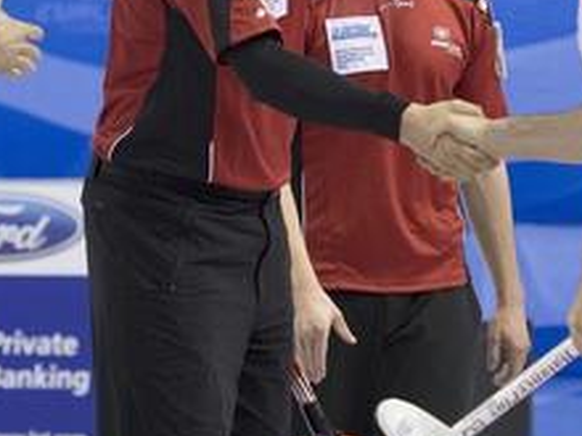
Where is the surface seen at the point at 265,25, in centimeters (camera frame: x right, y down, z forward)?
(-5, -36, 972)

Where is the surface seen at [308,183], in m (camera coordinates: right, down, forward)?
(0.04, -0.08, 11.88)

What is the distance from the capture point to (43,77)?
18.2m

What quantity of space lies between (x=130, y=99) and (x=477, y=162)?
2.21 ft

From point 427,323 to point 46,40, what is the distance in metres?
6.73

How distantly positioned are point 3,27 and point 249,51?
585mm

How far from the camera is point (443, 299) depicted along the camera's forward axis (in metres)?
11.7

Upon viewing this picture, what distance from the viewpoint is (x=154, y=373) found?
9.88m

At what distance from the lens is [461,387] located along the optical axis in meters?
11.7

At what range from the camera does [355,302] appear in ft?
38.2

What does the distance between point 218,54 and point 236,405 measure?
0.88m

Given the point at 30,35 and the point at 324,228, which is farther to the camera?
the point at 324,228

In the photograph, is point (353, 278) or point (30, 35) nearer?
point (30, 35)

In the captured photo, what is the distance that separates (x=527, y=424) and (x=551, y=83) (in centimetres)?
312

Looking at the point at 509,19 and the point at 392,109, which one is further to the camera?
the point at 509,19

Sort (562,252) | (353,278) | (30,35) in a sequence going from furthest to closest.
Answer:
(562,252) > (353,278) > (30,35)

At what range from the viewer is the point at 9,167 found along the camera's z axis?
18.2m

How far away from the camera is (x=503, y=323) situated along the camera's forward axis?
12.1 m

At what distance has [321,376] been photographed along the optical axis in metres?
11.3

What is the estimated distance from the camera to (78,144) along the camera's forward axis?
59.4 feet

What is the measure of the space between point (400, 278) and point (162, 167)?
69.9 inches

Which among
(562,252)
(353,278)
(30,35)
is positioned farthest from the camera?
(562,252)

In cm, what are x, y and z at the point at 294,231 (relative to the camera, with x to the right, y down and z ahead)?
(1, 3, 1074)
